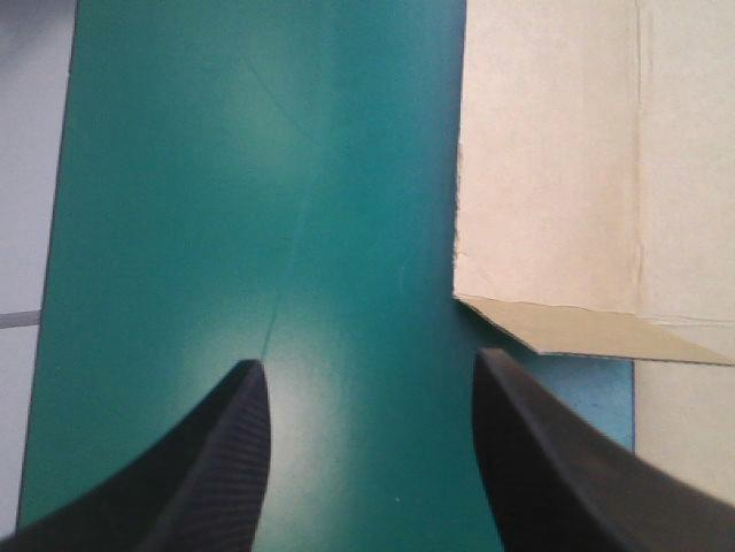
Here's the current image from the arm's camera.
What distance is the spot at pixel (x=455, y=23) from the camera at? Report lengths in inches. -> 14.3 in.
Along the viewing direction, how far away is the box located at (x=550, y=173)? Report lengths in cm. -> 32.8 cm.
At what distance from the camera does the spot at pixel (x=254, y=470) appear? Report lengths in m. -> 0.105 m.
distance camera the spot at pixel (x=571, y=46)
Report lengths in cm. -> 34.2 cm.
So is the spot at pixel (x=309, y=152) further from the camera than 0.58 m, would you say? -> No.
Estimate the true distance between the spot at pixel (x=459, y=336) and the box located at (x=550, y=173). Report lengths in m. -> 0.107 m.
